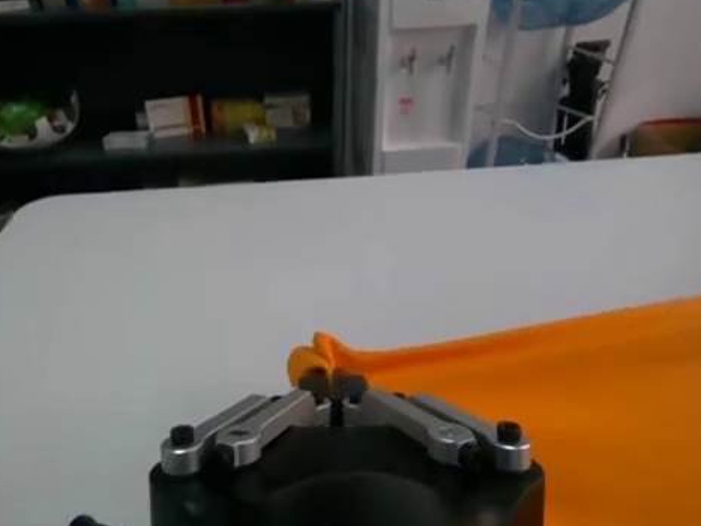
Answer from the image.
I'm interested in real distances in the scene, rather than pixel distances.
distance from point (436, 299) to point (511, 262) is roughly 7.2 cm
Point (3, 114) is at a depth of 133.4 cm.
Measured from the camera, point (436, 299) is 32.0 cm away.
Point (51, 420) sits 23.3 cm from the camera.
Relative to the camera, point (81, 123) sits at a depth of 158.0 cm.
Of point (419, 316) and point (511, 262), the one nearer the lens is point (419, 316).
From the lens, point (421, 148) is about 148.7 cm away.
